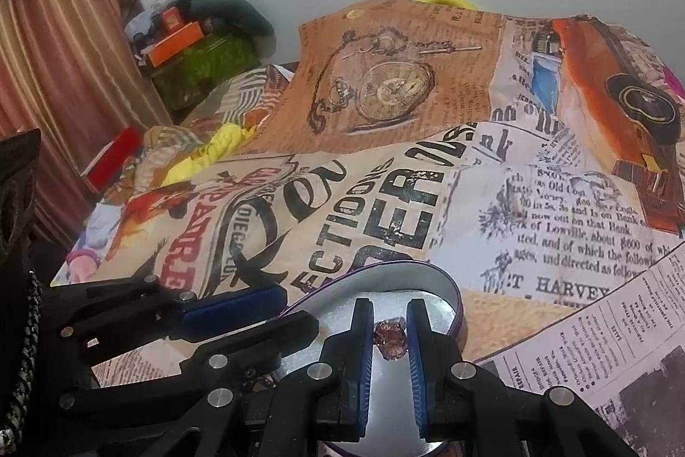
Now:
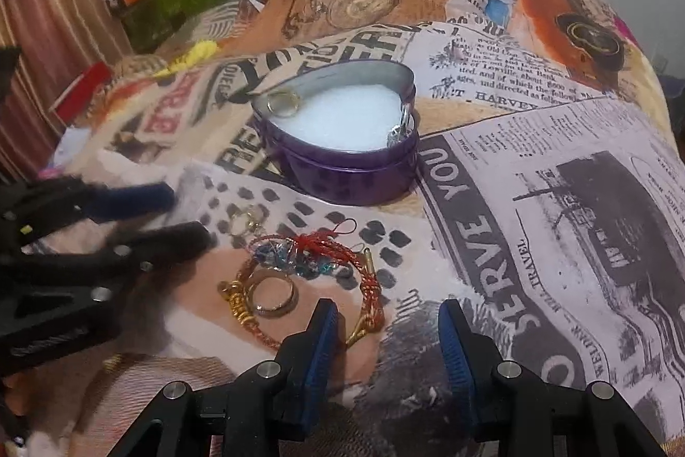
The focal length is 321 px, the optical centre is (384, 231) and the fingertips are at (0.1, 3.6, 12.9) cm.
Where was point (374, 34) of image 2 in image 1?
[409, 177]
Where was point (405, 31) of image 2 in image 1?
[447, 166]
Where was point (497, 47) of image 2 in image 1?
[560, 181]
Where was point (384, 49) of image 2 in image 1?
[422, 203]
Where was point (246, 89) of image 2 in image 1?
[263, 250]
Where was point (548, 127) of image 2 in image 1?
[618, 323]
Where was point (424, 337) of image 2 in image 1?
out of view
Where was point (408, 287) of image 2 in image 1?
out of view
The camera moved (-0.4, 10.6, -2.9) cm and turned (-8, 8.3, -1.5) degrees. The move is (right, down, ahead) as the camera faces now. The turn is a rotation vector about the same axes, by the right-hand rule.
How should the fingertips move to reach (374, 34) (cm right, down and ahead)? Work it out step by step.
Same point in image 1: (409, 177)
Lens distortion: too large to triangulate
Estimated depth ≈ 24.8 cm
Right of the camera ≈ -0.8 cm
Down from the camera ≈ -17.5 cm
From the fingertips = (right, down, depth) - fingertips = (-0.8, -17.5, 24.8) - (0.1, 3.6, 12.9) = (-0.9, -21.1, 11.9) cm
Between the fingers? no
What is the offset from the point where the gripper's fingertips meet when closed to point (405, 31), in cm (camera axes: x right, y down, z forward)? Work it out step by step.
Same point in image 1: (447, 166)
Lens distortion: too large to triangulate
Estimated depth ≈ 24.8 cm
Right of the camera ≈ 1.9 cm
Down from the camera ≈ -17.9 cm
From the fingertips = (right, down, depth) - fingertips = (1.9, -17.9, 24.8) - (0.1, 3.6, 12.9) = (1.8, -21.5, 11.9) cm
Between the fingers? no
